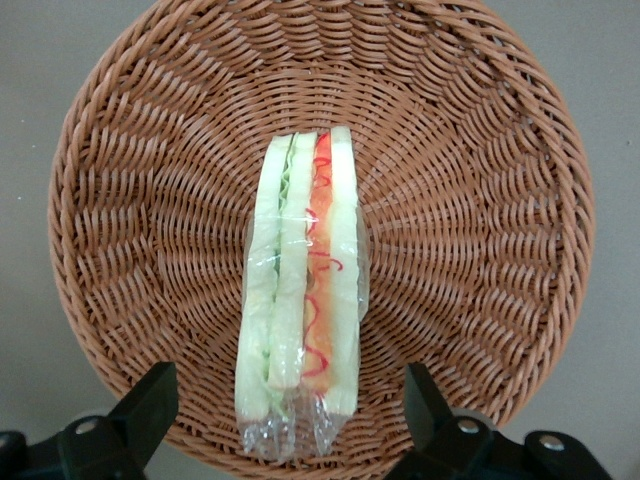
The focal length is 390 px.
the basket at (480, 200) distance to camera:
236 mm.
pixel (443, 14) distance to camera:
179 mm.
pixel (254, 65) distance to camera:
229 mm.
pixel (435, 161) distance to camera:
233 mm.
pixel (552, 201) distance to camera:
196 mm.
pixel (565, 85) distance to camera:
234 mm.
